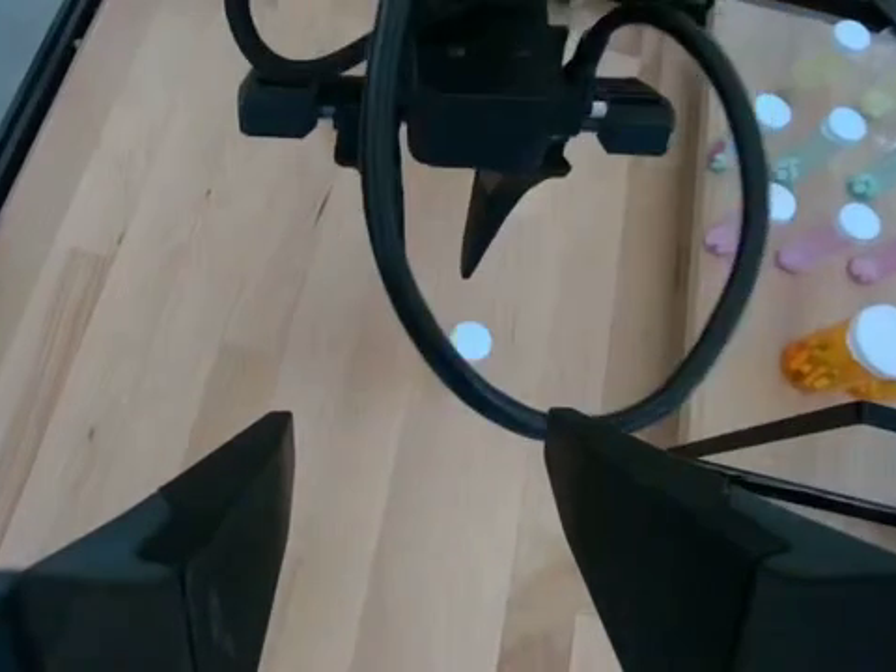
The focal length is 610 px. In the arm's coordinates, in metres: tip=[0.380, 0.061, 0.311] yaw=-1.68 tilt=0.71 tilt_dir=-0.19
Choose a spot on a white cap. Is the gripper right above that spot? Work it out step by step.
White cap: pixel (887, 338)
Going straight down, the gripper lands at: (347, 520)
Offset right in the picture ≈ 0.318 m
Offset up in the picture ≈ 0.100 m
Picture right, in the arm's axes = (cos(yaw), sin(yaw)) = (cos(-1.68), sin(-1.68)) = (-0.109, -0.994)
Picture up, in the arm's axes = (-sin(yaw), cos(yaw)) = (0.994, -0.109)
Move = offset right × picture right + offset up × picture up = 0.318 × (-0.109, -0.994) + 0.100 × (0.994, -0.109) = (0.065, -0.327) m
Goal = tip + move = (0.380, 0.061) + (0.065, -0.327) = (0.445, -0.266) m
Distance to move = √(0.065² + (-0.327)²) = 0.333 m
Lined up (within 0.02 m)? 0.333 ≥ 0.02, so no
